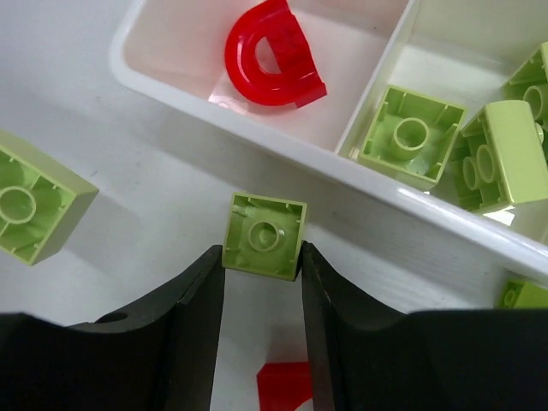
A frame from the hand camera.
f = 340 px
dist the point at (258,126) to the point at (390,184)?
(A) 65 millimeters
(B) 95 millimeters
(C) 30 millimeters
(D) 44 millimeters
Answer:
(D) 44 millimeters
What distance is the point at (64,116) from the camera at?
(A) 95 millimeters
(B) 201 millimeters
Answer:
(B) 201 millimeters
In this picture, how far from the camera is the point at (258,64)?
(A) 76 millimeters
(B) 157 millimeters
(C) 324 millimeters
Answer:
(B) 157 millimeters
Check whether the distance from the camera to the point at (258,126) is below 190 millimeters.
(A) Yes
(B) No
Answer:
(A) Yes
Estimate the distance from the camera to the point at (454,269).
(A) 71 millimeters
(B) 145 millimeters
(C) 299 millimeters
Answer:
(B) 145 millimeters
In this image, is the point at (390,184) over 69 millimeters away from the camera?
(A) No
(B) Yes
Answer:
(B) Yes
